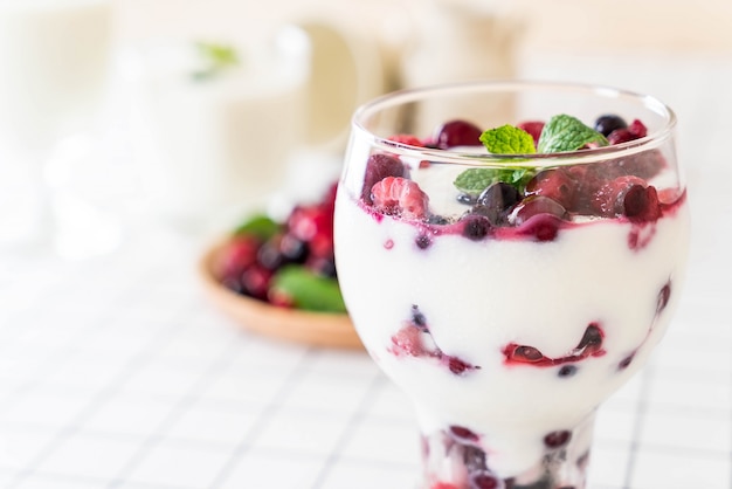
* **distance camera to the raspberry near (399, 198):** 0.43m
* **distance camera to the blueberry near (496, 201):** 0.42m
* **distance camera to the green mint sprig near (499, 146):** 0.44m
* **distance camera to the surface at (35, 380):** 0.61m
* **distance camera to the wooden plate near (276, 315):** 0.62m
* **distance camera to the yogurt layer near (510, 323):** 0.43m
